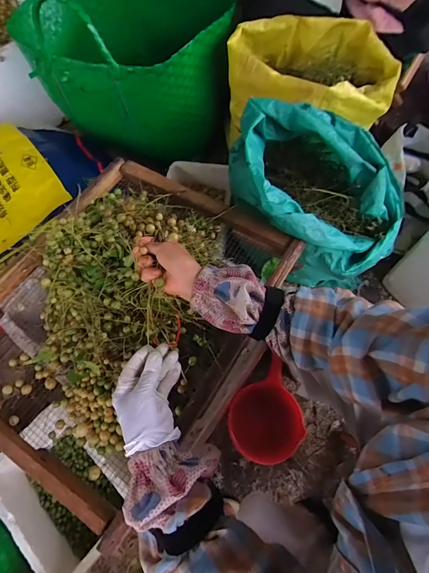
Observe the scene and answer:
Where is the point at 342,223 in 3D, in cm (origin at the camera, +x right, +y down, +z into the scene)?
(27.6, -13.5, 66.5)

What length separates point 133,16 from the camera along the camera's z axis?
104.6cm

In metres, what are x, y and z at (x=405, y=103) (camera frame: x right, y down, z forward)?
(0.679, -0.648, 1.097)

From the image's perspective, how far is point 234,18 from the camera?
81.2 centimetres

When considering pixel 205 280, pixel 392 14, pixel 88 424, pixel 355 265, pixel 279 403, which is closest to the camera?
pixel 205 280

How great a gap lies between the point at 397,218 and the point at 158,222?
0.49 m

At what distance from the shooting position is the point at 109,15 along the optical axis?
1047 millimetres

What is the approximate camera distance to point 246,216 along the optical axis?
63.0 centimetres

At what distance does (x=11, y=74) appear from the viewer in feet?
3.33

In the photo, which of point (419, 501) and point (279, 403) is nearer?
point (419, 501)

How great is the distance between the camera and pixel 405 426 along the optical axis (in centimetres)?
27.3

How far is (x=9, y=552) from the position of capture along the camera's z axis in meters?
0.61

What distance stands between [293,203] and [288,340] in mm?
276

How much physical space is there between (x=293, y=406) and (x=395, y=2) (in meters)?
1.01

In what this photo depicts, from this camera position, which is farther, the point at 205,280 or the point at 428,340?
the point at 205,280

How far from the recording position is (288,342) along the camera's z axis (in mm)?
388

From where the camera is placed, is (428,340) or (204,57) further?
(204,57)

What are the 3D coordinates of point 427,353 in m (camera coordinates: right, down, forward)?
(0.182, 0.057, 0.264)

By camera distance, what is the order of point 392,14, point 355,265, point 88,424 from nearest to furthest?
point 88,424
point 355,265
point 392,14

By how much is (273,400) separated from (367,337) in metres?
0.42

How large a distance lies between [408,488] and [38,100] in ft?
4.64

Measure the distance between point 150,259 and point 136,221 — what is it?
5.61 inches

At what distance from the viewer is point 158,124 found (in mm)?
893
